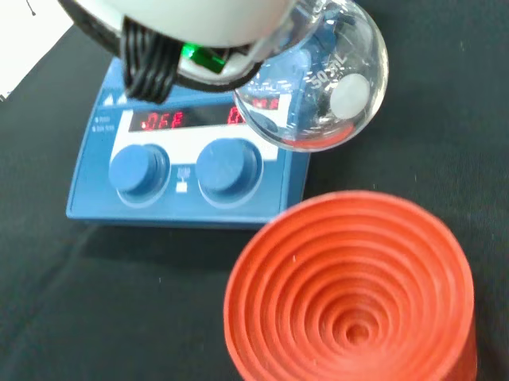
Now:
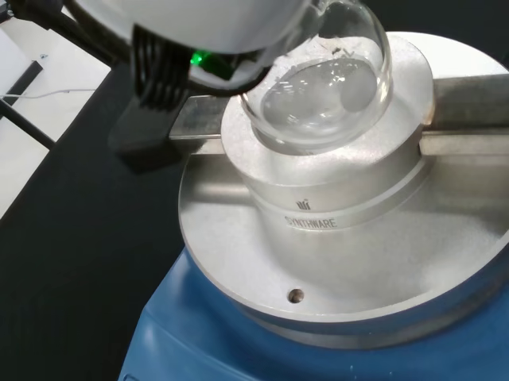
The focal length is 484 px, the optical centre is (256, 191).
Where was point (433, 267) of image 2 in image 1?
out of view
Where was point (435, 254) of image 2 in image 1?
out of view
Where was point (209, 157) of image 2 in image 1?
out of view
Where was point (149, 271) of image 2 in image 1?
hidden
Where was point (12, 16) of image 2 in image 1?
out of view
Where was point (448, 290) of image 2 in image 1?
out of view
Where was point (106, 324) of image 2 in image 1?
hidden
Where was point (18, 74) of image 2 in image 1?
out of view
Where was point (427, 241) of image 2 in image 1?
out of view
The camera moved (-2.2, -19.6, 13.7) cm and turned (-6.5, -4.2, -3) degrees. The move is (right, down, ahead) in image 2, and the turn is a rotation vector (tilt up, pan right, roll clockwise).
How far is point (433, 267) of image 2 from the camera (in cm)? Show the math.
Same point in image 1: out of view, so can't triangulate
Depth by eye: about 15.2 cm
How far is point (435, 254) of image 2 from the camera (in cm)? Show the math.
Same point in image 1: out of view, so can't triangulate
Depth by eye: about 15.4 cm
